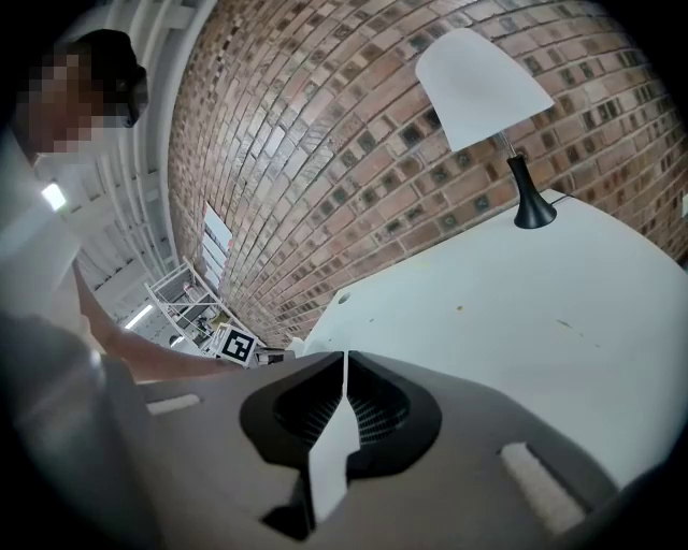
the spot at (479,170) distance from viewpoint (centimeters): 28.7
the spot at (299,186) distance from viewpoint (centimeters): 51.3
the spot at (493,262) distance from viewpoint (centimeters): 23.6
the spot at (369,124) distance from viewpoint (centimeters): 32.9
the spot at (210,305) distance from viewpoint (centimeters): 173.5
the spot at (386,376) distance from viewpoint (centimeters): 7.2
